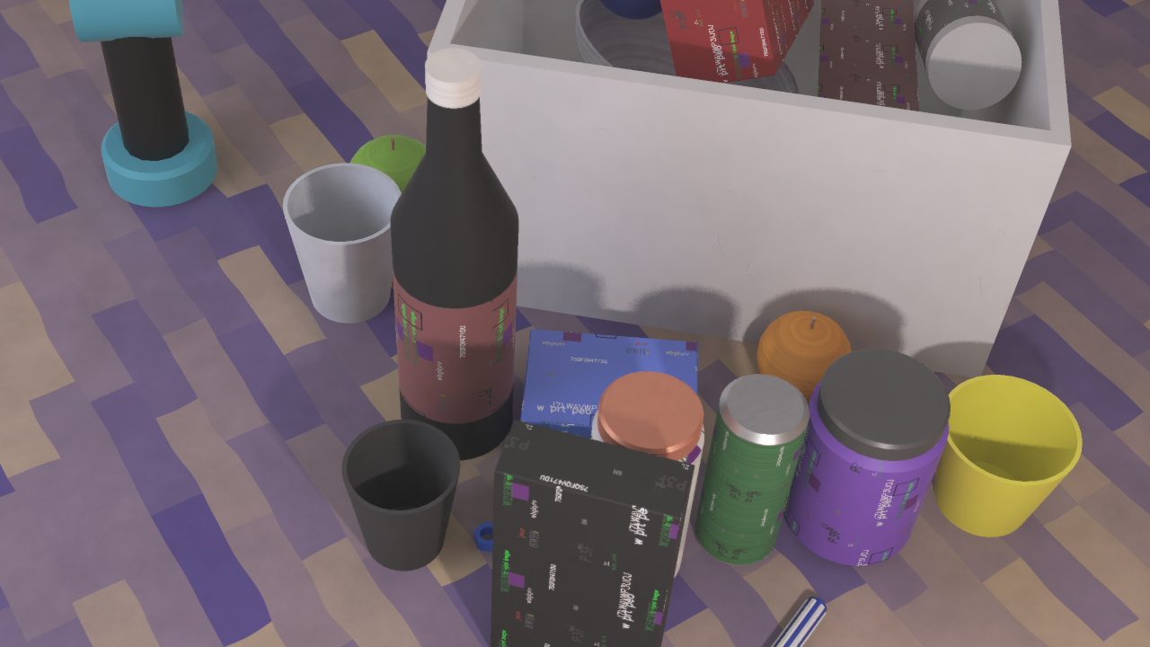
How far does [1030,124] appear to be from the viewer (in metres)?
0.975

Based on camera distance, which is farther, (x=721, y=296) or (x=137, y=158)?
(x=137, y=158)

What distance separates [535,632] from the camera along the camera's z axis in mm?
873

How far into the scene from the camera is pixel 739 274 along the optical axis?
3.388 ft

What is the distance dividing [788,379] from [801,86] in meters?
0.352

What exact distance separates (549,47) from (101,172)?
38.3 centimetres

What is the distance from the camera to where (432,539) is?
0.916 metres

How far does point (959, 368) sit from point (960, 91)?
0.646 feet

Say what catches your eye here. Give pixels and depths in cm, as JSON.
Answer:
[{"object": "can", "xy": [750, 467], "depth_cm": 87.2}, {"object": "bottle", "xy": [967, 51], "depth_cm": 100.6}]

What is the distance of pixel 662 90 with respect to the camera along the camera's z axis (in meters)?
0.927

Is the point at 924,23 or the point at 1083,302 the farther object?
the point at 1083,302

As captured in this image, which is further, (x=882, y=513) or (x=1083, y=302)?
(x=1083, y=302)

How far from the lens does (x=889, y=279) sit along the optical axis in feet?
3.322

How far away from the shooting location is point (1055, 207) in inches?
47.10

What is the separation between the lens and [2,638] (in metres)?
0.891

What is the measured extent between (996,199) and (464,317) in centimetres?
34.6

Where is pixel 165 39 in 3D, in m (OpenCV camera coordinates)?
(-0.292, -0.203, 1.064)

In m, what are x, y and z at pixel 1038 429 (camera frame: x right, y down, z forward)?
(0.303, 0.069, 0.978)
